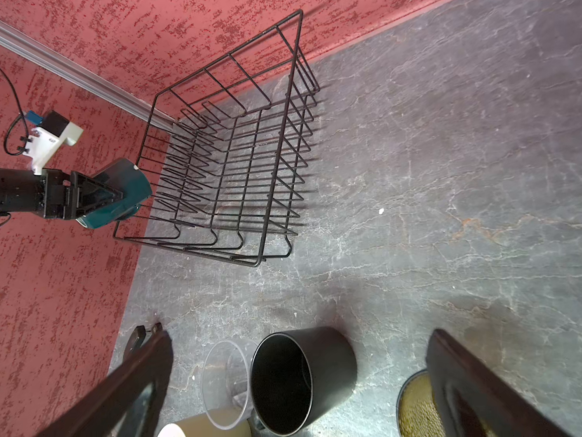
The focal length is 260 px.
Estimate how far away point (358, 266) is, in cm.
34.1
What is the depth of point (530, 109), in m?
0.277
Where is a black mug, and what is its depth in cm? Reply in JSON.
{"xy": [293, 369], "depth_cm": 32.9}
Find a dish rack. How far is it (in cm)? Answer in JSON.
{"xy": [221, 160], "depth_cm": 59.5}
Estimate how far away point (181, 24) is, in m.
0.496
